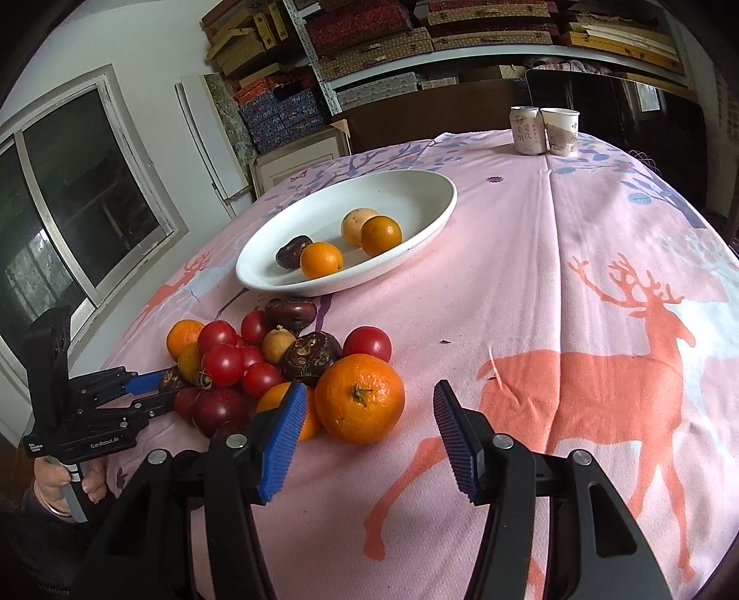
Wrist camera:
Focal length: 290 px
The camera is 133 millimeters above the work surface.
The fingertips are 27 millimeters off the work surface.
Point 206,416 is 26 millimeters above the work surface.
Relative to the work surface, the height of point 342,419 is 26 millimeters.
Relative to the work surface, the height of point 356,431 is 20 millimeters.
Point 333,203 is 31 millimeters above the work surface.
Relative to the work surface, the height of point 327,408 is 29 millimeters.
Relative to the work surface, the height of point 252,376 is 25 millimeters.
